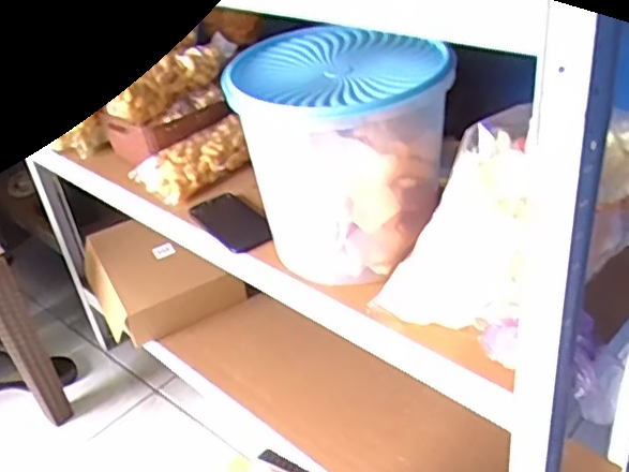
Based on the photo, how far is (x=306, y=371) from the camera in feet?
4.009

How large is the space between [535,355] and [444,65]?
30.9 cm

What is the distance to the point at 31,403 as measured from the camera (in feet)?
4.977

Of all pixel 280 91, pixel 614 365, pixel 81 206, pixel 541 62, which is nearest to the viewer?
pixel 541 62

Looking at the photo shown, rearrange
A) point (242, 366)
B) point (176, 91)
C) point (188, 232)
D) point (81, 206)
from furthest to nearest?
1. point (81, 206)
2. point (242, 366)
3. point (176, 91)
4. point (188, 232)

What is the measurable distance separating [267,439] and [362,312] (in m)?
0.492

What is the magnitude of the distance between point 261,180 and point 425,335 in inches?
10.73

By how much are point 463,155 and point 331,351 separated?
2.263 feet

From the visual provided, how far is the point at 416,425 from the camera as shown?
105.0 centimetres

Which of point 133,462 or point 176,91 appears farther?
point 133,462

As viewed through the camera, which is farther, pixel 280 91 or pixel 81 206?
pixel 81 206

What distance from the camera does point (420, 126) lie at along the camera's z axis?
0.736m

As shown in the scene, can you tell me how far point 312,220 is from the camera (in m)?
0.778

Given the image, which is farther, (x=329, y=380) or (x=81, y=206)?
(x=81, y=206)

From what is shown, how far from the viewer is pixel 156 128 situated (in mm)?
1091

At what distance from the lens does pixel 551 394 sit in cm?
59.7

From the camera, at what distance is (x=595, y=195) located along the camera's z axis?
0.508 m

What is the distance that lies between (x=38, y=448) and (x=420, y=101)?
45.85 inches

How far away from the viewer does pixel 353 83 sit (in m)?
0.723

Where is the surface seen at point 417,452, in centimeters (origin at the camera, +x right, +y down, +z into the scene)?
(16.1, 33.9, 102.7)

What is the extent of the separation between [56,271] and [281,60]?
4.019 ft

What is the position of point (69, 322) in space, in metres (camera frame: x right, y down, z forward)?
(-0.668, 0.235, 1.782)

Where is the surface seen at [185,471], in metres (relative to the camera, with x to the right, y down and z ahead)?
(-0.257, 0.470, 1.309)
